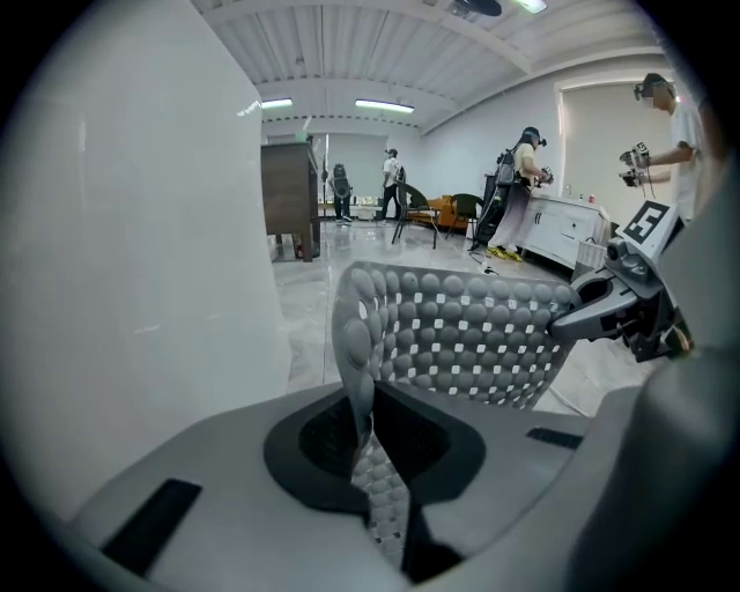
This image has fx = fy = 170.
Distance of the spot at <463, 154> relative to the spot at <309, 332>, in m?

About 4.346m.

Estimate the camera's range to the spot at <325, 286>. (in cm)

About 81.5cm.

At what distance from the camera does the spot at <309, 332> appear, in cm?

About 52.4cm.

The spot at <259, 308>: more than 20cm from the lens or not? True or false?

True.

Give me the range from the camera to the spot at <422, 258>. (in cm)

About 133.1cm.

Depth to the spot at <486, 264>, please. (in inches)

About 41.6in.

